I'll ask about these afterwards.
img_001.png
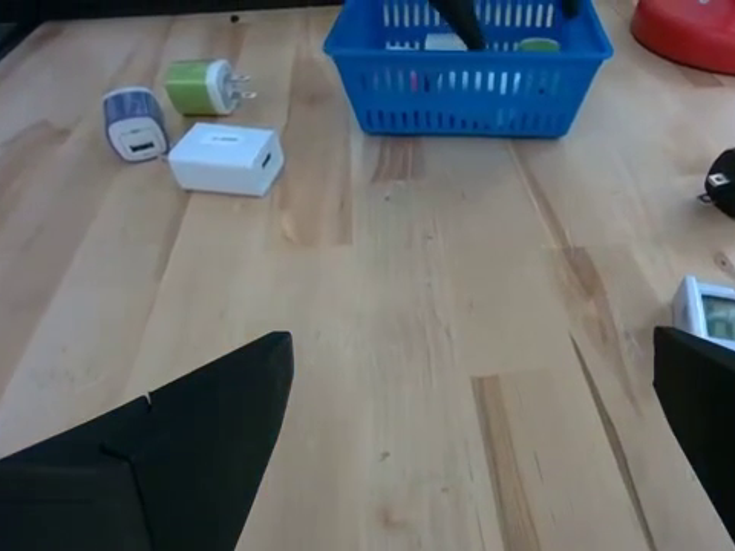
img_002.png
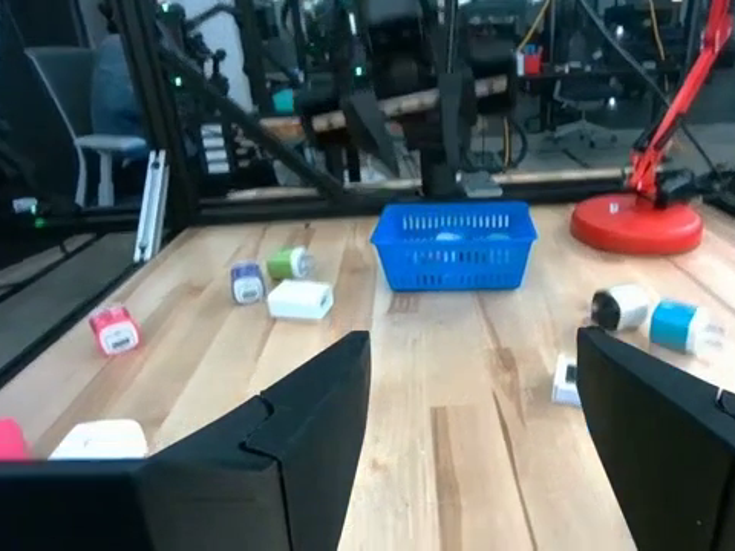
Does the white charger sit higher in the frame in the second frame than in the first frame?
no

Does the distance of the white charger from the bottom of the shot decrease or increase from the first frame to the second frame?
decrease

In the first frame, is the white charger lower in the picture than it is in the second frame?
no

